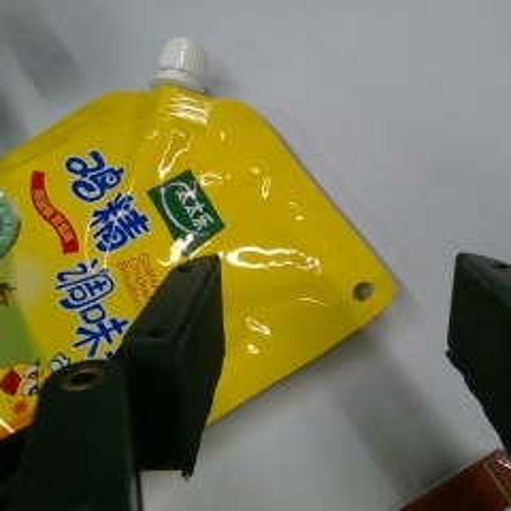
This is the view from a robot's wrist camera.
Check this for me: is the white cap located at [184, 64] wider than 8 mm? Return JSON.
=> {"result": true}
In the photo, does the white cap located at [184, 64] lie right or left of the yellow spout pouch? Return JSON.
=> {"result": "right"}
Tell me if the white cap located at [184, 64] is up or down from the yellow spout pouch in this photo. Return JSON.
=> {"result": "up"}
